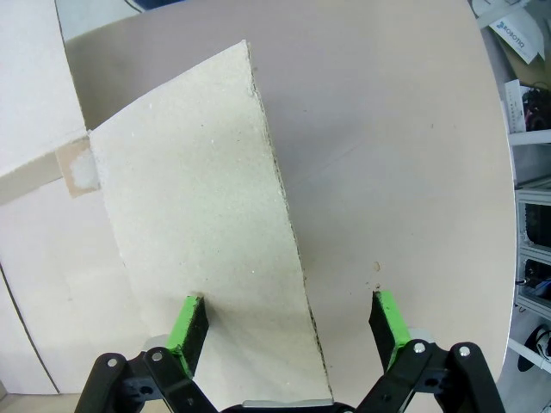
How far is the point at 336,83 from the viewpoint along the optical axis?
28.2cm

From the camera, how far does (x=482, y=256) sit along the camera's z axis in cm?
32.7

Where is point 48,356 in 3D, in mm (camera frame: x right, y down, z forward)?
(-279, 174, 275)

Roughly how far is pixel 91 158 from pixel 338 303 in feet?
0.849

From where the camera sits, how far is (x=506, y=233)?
12.98 inches

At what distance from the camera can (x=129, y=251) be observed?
162 millimetres

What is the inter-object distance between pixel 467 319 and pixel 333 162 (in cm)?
26.8

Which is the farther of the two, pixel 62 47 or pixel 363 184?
pixel 363 184

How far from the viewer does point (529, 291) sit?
122.0 centimetres

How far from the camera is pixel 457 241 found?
0.319 meters

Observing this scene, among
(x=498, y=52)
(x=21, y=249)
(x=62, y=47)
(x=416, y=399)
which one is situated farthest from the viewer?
(x=498, y=52)

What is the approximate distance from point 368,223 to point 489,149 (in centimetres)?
18.6

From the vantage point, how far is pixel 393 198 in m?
0.302

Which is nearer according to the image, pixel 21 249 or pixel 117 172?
pixel 117 172

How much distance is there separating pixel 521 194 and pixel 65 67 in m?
1.600

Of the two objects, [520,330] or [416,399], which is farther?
[520,330]

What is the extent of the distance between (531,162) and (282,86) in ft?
5.392

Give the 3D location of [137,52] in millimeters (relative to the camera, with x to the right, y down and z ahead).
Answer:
(-139, -157, 255)

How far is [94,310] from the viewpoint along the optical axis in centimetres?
27.8

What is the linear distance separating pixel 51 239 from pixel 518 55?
5.978 feet

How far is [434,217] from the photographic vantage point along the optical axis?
31.1 cm

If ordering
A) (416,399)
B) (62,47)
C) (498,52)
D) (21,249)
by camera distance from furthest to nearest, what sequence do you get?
(498,52) > (416,399) > (21,249) > (62,47)

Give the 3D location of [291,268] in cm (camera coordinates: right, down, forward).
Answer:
(0.4, 2.1, 11.7)
